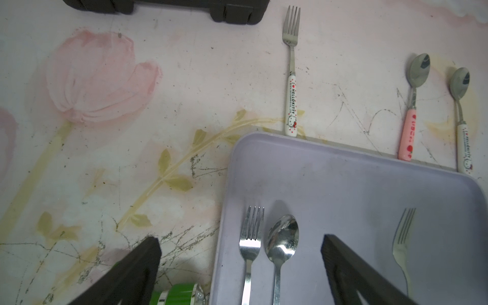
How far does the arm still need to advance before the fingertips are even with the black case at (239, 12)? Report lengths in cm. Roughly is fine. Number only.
20
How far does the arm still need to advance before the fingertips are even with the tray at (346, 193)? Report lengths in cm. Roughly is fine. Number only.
11
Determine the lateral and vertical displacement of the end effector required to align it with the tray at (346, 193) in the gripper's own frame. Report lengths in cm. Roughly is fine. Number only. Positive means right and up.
(14, -6)
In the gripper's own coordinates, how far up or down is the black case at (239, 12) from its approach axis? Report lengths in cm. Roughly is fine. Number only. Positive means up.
13
